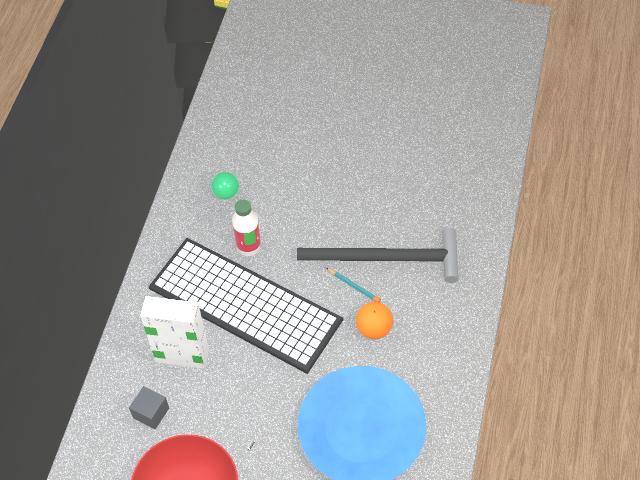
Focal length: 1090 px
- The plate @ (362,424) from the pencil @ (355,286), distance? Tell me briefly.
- About 0.9 ft apart.
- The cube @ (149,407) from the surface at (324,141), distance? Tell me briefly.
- About 2.3 ft apart.
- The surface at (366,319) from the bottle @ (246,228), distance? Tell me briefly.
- About 0.9 ft apart.
